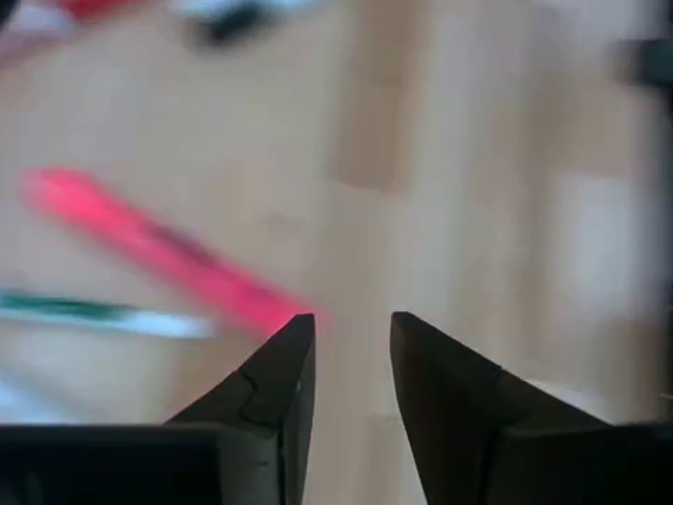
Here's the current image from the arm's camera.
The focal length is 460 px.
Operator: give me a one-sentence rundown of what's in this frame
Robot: A blurry view of a gripper's two open jaws over a light wood surface, with a pink marker-like object, a thin green and white one beside it, and other items at the edges.
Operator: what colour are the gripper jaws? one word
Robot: Black
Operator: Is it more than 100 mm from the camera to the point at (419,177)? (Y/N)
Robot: Y.
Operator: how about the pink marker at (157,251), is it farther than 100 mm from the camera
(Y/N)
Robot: Y.
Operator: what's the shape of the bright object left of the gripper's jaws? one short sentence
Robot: It's long and straight, like a thick stick.
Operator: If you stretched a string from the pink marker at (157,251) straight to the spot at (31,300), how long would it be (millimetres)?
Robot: 51 mm.
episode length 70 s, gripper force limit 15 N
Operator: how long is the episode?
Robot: 70 s
